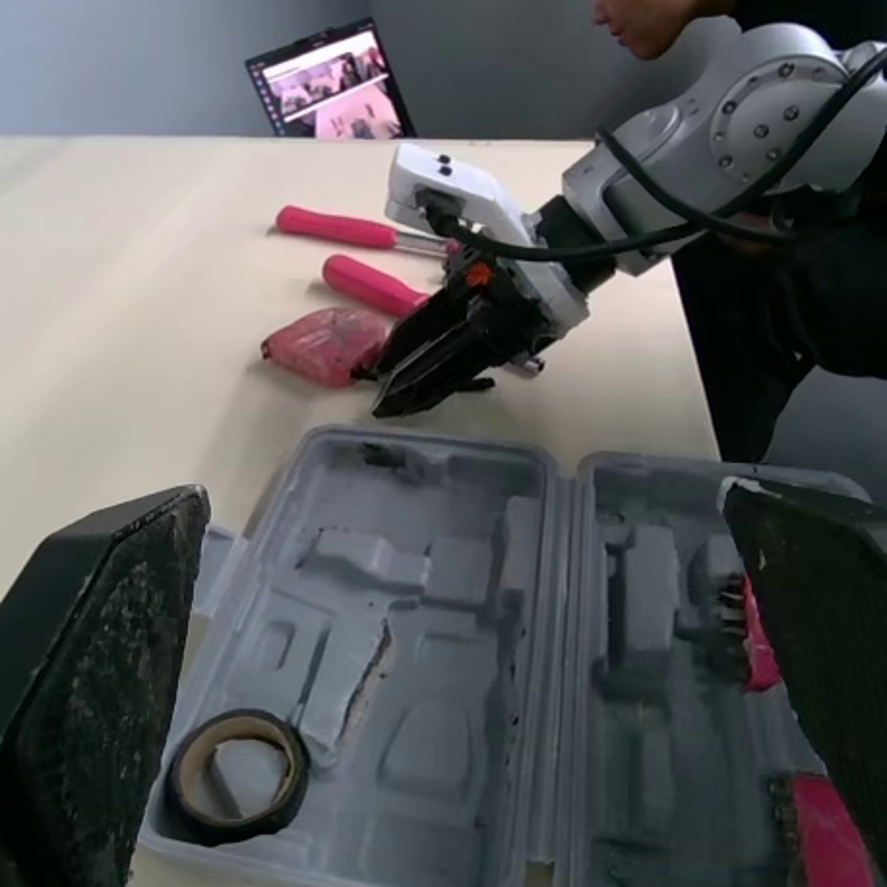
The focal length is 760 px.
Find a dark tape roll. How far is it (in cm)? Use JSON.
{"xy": [243, 723], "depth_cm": 24.0}
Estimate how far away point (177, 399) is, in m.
0.40
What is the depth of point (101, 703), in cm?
6.8
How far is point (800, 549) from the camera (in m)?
0.08
